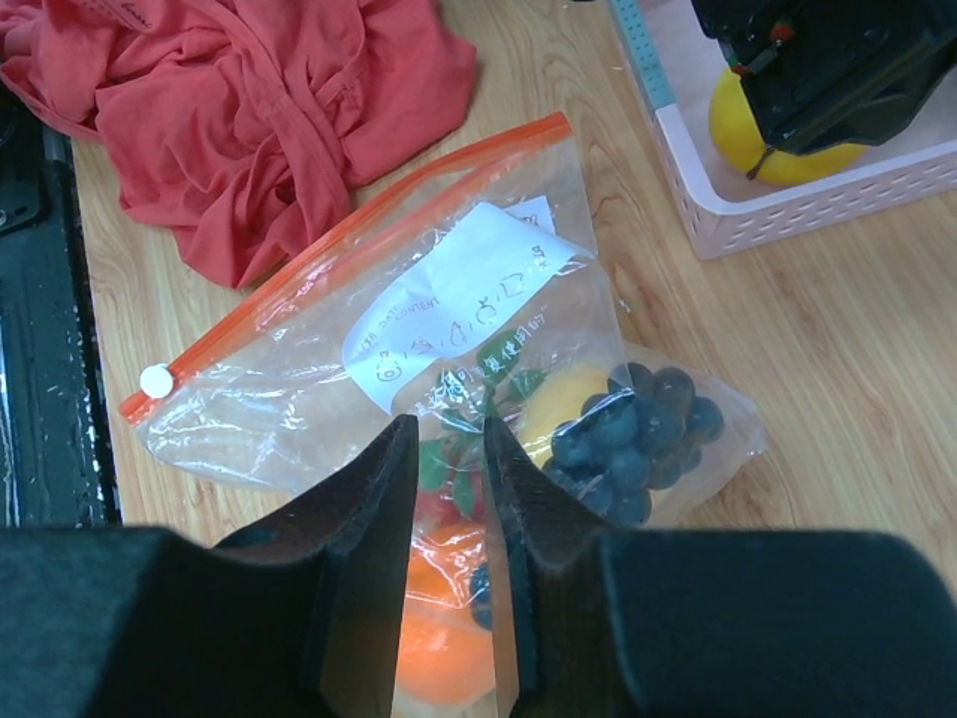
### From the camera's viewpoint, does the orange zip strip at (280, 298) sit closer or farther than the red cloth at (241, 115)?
Closer.

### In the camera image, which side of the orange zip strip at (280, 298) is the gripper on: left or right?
Right.

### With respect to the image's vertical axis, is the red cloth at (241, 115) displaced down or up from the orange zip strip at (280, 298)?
Up.

